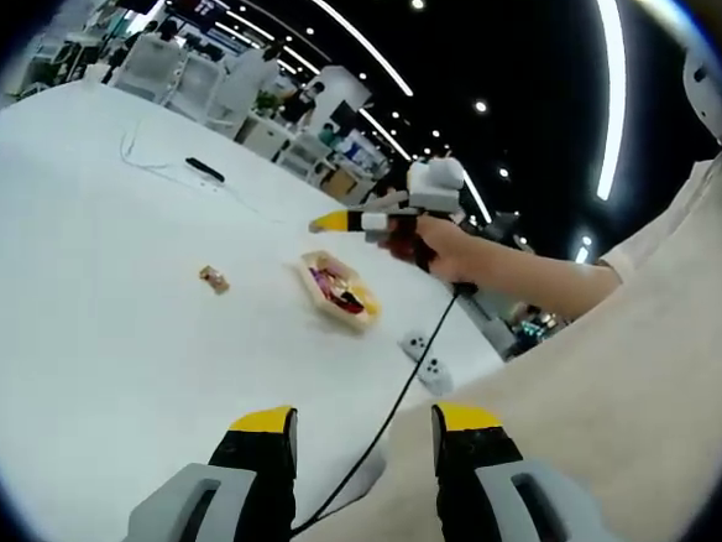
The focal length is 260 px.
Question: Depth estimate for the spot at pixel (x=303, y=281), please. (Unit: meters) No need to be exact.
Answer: 0.50 meters

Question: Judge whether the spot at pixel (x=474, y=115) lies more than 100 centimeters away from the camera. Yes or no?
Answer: yes

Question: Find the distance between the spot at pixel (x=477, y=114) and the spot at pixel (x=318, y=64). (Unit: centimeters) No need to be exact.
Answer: 371 centimeters

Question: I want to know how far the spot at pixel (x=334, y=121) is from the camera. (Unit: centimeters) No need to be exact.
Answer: 346 centimeters

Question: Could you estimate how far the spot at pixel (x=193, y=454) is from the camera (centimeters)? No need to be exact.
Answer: 14 centimeters

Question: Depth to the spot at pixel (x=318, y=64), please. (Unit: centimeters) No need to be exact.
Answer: 452 centimeters

